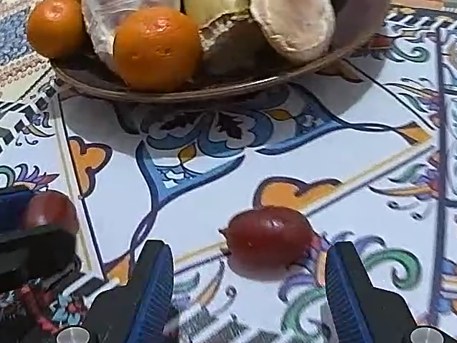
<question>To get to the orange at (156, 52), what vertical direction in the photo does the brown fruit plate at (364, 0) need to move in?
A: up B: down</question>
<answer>B</answer>
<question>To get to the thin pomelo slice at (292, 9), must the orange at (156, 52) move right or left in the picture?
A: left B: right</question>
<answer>B</answer>
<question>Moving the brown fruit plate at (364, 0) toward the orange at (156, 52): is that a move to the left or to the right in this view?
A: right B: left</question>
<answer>B</answer>
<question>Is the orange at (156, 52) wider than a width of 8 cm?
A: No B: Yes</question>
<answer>A</answer>
